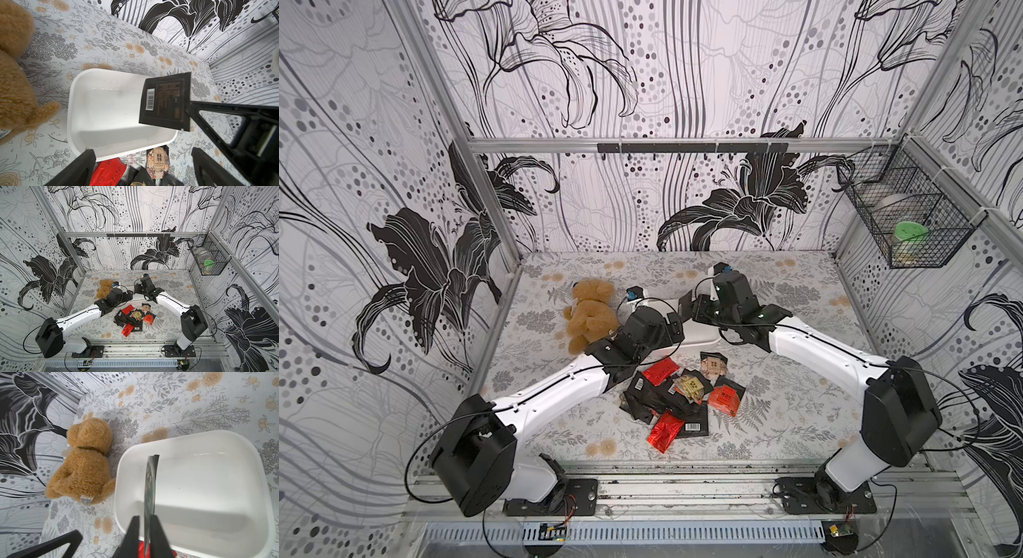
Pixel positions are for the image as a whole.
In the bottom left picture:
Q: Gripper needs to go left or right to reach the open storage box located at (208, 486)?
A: I'd say right.
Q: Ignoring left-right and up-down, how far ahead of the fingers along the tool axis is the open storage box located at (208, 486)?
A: Estimated 11.6 centimetres.
